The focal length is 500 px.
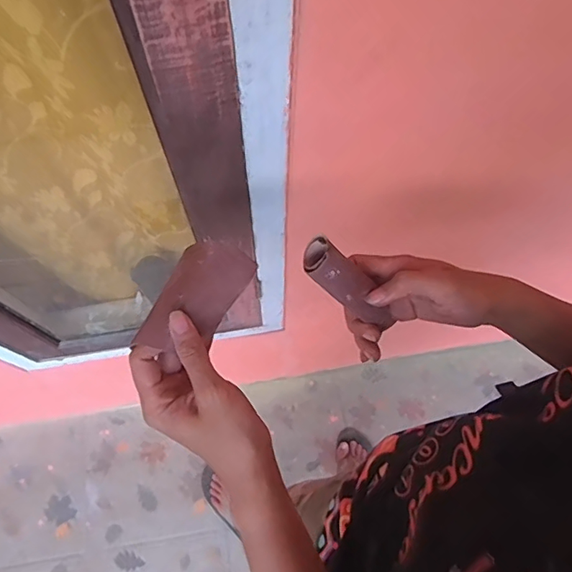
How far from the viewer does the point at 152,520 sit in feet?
4.601

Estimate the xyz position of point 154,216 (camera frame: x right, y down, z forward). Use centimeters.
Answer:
(-18.9, -10.0, 70.9)

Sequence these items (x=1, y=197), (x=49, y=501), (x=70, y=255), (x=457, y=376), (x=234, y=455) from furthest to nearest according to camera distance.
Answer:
(x=457, y=376) → (x=49, y=501) → (x=70, y=255) → (x=1, y=197) → (x=234, y=455)

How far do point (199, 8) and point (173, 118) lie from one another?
0.336 feet

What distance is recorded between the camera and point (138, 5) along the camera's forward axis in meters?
0.307

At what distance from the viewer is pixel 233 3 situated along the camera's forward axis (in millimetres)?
319

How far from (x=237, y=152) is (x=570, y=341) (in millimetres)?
330

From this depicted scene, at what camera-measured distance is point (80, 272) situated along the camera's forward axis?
0.908 m

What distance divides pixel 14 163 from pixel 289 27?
44.0 centimetres

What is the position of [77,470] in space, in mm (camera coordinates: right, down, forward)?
(-615, 543, 1433)

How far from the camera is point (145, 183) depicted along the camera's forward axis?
0.624m

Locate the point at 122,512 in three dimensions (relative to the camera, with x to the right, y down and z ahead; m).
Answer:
(-0.469, 0.651, 1.402)

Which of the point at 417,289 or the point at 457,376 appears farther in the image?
the point at 457,376

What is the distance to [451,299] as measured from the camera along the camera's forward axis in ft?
1.329

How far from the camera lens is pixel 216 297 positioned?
0.393m

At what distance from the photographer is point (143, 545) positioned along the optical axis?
137.5 centimetres

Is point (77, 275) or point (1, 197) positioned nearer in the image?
point (1, 197)

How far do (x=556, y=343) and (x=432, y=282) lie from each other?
12.2cm

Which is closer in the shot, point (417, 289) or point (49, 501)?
point (417, 289)

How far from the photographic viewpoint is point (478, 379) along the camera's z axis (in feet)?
5.064

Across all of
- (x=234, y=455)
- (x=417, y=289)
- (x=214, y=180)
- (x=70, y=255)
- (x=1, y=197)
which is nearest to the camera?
(x=234, y=455)

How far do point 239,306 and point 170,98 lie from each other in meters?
0.504

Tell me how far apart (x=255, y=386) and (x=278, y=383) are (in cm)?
7.2
